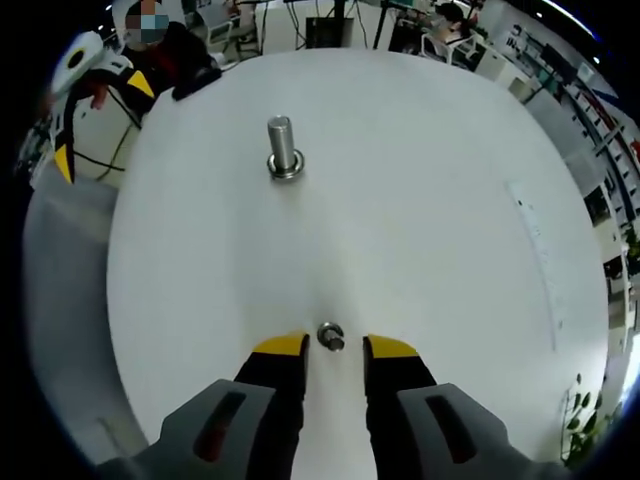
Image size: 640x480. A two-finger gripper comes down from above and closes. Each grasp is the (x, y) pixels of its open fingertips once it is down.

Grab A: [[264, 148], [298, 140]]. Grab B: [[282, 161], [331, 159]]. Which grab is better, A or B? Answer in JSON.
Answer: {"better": "A", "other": "slips"}

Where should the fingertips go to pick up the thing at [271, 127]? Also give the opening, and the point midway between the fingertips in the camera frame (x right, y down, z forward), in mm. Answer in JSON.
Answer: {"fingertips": [[260, 153], [305, 145]], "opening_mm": 41, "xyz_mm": [-38, -85, 170]}

